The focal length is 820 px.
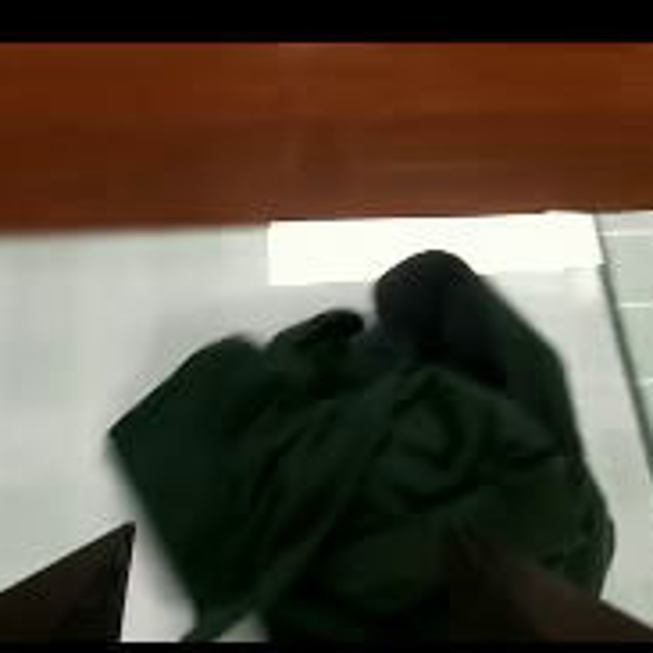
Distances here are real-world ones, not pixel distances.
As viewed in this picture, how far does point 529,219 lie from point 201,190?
19.4 centimetres

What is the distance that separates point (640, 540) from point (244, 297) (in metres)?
0.241

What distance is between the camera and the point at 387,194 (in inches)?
19.14

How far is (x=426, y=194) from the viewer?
1.606ft

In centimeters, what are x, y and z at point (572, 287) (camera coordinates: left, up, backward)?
(-14.1, 2.2, -48.0)

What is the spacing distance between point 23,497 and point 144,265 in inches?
5.69

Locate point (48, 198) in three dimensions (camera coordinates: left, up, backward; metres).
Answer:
(0.155, 0.072, -0.456)

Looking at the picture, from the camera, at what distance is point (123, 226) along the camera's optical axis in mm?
469

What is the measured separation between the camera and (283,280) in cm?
46.3

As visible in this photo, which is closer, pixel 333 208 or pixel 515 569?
pixel 515 569

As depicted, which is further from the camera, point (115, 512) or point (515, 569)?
point (115, 512)

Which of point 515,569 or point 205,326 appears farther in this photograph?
point 205,326

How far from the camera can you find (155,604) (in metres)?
0.372

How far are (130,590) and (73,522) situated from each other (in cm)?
4.4

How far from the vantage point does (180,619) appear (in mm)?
370

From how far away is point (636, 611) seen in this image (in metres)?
0.394

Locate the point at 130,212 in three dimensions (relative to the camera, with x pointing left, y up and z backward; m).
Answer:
(0.112, 0.065, -0.466)

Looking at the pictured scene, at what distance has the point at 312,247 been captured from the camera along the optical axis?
0.475m

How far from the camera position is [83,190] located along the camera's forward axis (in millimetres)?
457

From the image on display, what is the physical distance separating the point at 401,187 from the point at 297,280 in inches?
3.28
